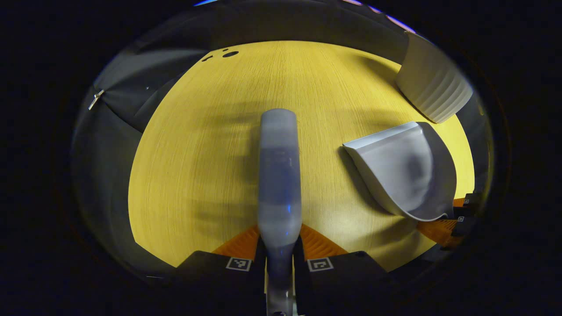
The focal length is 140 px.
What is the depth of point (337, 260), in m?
0.06
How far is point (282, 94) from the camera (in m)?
0.21
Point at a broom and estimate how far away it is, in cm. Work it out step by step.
Position in the image: (279, 175)
Opposite edges: (257, 212), (301, 212)
Size in pixels = 301 - 257 = 44 px
True size ≈ 3.6 cm
Distance from the camera = focal length * true size / size in pixels = 140 * 3.6 / 44 = 11.5 cm
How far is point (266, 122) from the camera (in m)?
0.13
